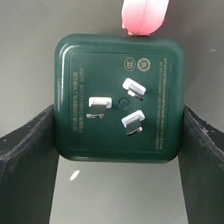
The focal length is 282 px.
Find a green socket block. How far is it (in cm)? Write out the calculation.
Pixel: (120, 97)
Endpoints: (54, 97), (183, 100)
Size in pixels = sqrt((183 - 54)^2 + (100 - 97)^2) = 129 px
Physical size ≈ 5.5 cm
Depth = focal length * physical size / size in pixels = 282 * 5.5 / 129 = 12.0 cm
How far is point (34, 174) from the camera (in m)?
0.098
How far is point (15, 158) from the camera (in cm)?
8.2
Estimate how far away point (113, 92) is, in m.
0.119
